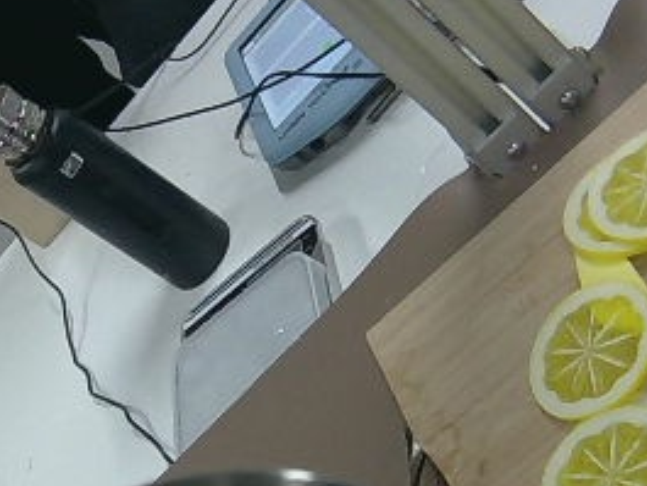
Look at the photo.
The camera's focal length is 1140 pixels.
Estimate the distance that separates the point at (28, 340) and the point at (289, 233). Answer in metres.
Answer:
Somewhere around 0.413 m.
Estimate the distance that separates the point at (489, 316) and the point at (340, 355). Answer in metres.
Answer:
Somewhere around 0.108 m.
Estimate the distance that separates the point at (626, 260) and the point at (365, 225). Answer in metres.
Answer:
Somewhere around 0.374 m.
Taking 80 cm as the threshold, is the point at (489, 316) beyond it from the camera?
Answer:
no
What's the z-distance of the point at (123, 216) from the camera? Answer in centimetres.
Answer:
About 89.0 cm.
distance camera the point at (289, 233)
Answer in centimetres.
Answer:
The point at (289, 233) sits about 85.1 cm away.
